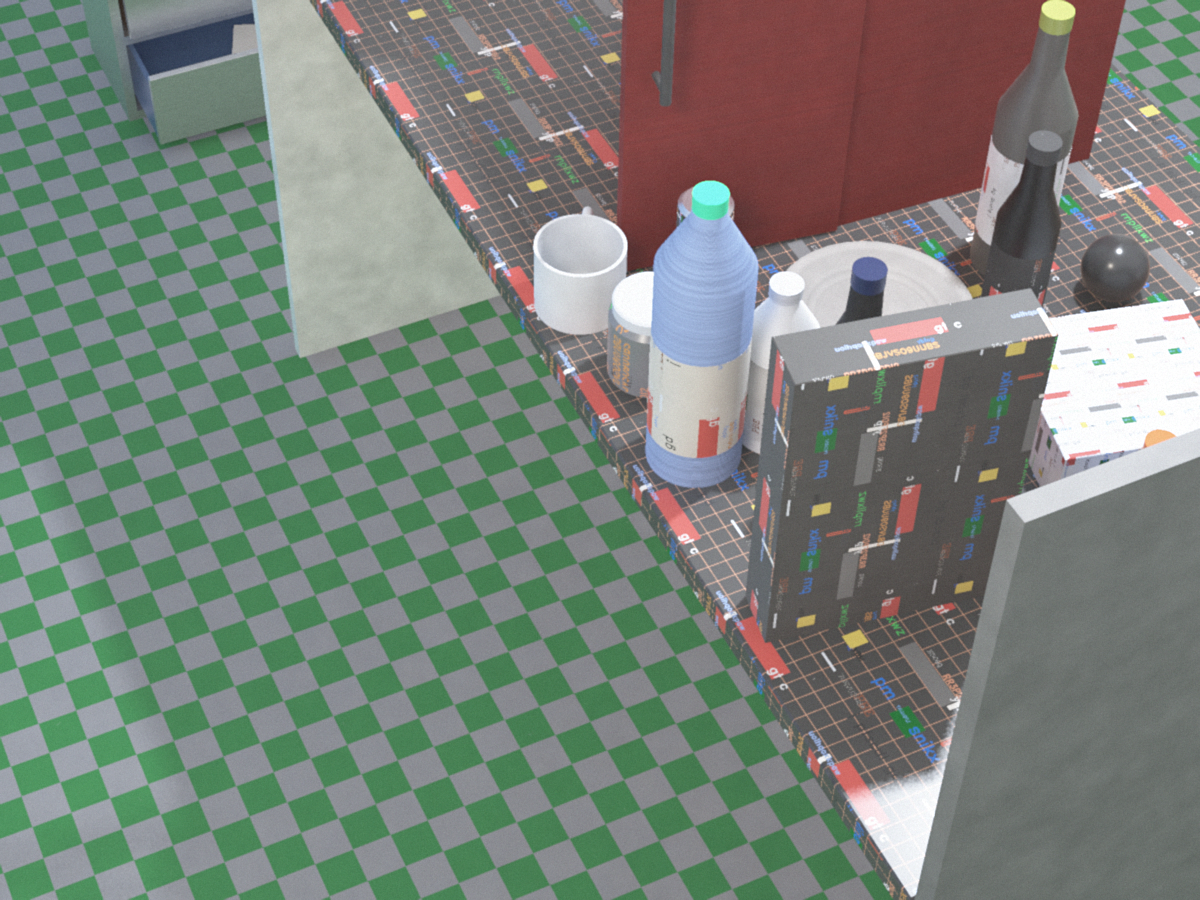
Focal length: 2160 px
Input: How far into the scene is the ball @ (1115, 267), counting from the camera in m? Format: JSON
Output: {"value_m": 2.09}
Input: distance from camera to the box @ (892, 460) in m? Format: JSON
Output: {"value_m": 1.71}
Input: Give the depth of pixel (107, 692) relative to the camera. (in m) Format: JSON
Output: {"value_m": 2.75}
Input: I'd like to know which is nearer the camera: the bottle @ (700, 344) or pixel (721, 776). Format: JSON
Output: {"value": "bottle @ (700, 344)"}
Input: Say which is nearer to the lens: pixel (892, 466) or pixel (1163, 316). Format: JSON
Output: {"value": "pixel (892, 466)"}
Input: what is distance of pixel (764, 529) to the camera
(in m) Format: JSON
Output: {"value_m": 1.77}
